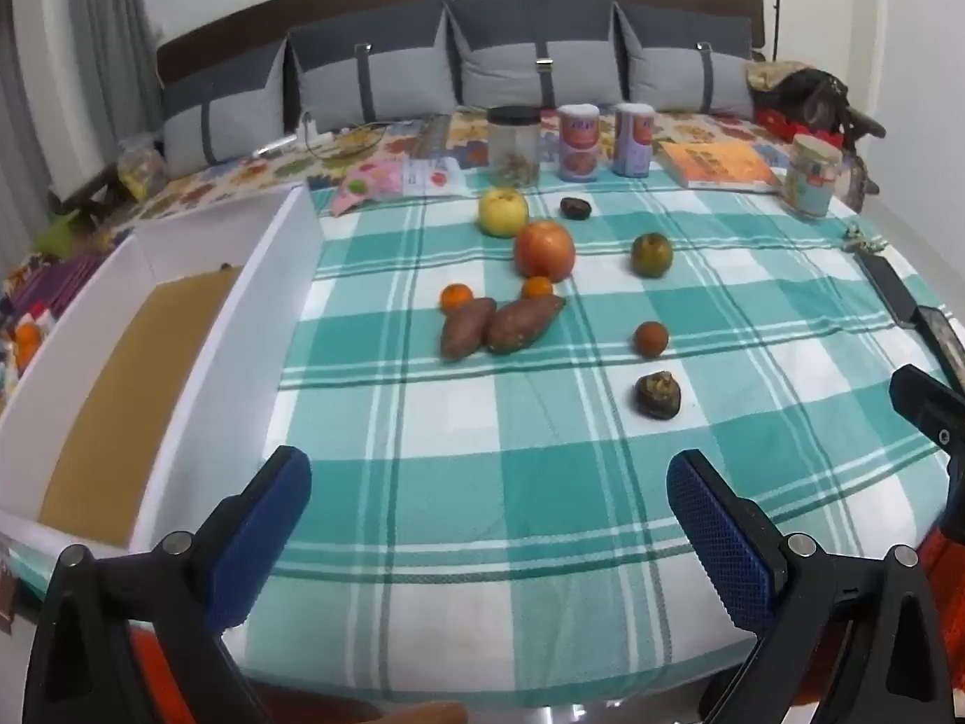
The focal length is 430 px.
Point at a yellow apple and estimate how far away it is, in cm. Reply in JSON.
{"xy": [503, 211], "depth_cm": 51.7}
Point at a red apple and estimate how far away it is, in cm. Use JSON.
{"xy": [545, 250], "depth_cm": 43.6}
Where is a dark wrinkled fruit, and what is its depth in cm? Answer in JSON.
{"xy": [658, 395], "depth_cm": 31.2}
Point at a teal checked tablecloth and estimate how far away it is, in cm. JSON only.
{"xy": [562, 495], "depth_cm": 28.2}
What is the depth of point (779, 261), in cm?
47.1
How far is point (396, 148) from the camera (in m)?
1.081
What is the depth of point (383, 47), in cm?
117.7
